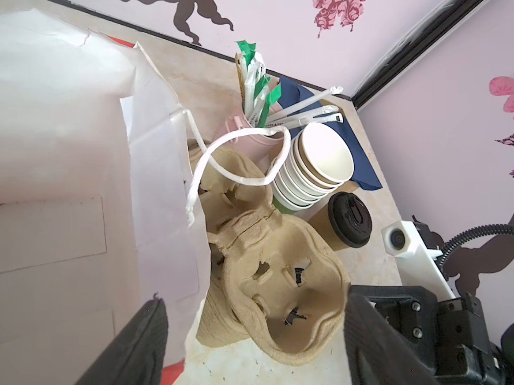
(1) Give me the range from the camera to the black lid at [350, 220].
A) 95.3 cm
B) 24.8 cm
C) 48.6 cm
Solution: C
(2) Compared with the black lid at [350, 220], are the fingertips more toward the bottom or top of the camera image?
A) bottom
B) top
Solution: A
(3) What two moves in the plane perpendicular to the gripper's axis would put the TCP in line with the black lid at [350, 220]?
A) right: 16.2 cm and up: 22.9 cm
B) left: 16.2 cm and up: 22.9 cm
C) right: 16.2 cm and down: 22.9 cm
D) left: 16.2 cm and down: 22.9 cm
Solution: C
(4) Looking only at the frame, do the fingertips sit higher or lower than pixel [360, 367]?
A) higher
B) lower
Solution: A
